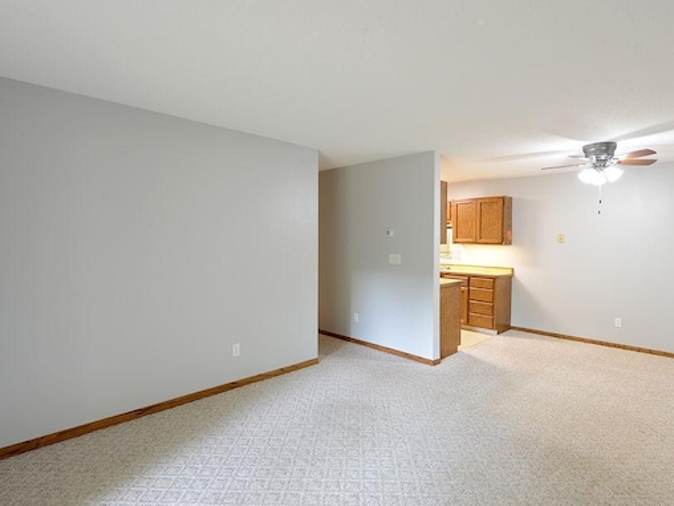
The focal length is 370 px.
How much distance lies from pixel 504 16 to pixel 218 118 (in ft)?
7.56

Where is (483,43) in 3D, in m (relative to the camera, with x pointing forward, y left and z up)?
(1.80, -0.72, 1.04)

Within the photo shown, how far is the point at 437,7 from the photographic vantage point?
5.00 ft

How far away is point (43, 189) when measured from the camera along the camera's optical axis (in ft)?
8.18

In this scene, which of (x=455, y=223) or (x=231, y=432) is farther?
(x=455, y=223)

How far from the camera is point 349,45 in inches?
72.6

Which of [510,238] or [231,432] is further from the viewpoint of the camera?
[510,238]

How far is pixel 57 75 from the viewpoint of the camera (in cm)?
228

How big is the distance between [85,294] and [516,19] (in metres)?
3.11

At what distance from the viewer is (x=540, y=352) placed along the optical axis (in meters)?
4.71

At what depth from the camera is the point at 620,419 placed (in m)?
2.99

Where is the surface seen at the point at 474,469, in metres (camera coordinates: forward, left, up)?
(2.34, -0.85, -1.34)

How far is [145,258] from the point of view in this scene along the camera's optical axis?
2.96m

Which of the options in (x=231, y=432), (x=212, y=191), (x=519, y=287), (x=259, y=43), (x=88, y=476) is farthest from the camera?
(x=519, y=287)

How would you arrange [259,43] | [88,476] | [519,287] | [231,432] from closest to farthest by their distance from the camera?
[259,43], [88,476], [231,432], [519,287]

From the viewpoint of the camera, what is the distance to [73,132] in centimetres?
260

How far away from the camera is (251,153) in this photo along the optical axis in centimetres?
357

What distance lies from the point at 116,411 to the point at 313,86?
2784 millimetres

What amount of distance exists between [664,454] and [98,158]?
442 centimetres

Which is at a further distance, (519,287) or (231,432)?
(519,287)

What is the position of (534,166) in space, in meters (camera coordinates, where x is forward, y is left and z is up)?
(4.83, -2.58, 1.14)

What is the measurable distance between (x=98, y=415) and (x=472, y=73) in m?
3.46

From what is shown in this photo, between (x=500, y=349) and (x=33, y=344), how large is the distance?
478 centimetres
